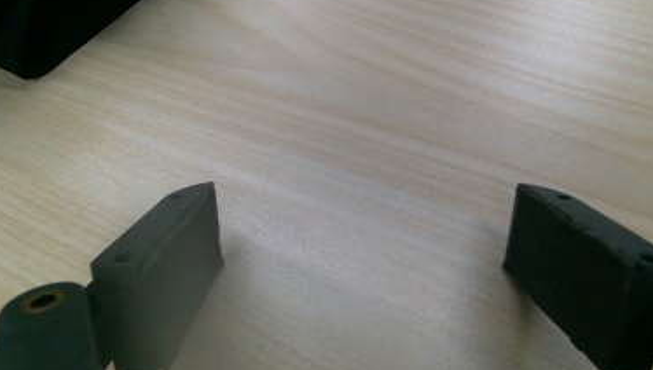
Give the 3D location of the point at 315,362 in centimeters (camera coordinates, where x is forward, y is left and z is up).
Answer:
(9.3, 0.3, -4.4)

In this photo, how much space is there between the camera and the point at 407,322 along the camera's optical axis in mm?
98

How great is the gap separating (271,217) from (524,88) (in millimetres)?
101

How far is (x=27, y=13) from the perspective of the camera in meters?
0.127

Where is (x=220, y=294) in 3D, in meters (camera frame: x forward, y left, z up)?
(0.101, 0.028, -0.029)

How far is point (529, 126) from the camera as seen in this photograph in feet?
0.419

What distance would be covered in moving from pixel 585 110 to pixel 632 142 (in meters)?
0.018

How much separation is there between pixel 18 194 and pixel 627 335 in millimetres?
155

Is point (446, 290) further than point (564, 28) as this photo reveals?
No

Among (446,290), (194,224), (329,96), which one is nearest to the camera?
(194,224)

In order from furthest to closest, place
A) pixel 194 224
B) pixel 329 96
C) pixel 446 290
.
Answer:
pixel 329 96 > pixel 446 290 > pixel 194 224

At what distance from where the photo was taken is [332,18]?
0.153 meters

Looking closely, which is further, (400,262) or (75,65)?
(75,65)

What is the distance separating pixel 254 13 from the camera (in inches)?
6.10

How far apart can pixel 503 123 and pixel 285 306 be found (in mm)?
93

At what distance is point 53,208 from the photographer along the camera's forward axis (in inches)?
4.45

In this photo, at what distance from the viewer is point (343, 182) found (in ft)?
0.385

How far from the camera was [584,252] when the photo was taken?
6.9 centimetres

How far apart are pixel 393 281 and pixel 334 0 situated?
119 millimetres

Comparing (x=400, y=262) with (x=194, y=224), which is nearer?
(x=194, y=224)

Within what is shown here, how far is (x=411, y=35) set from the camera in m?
0.149

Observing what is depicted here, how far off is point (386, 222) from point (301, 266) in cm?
2.8

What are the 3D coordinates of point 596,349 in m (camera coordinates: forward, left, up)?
(0.068, -0.049, -0.030)
